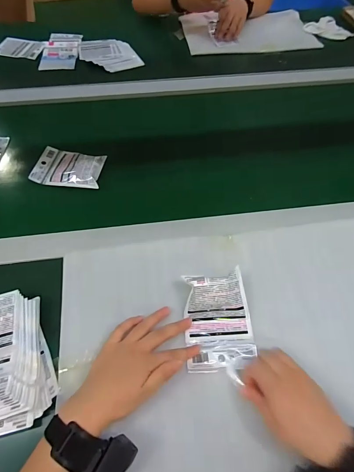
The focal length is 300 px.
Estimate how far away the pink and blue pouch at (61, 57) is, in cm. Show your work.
Opposite edges: (41, 56), (78, 56)
Actual size ~ 10.8 cm
Size in pixels = 78 - 41 = 37 px
Distance from the camera = focal length * actual size / size in pixels = 300 * 10.8 / 37 = 87.6 cm
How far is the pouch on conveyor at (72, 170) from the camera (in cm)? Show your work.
Opposite edges: (28, 176), (98, 188)
Actual size ~ 14.7 cm
Size in pixels = sqrt((98 - 28)**2 + (188 - 176)**2) = 71 px
Distance from the camera = focal length * actual size / size in pixels = 300 * 14.7 / 71 = 62.1 cm
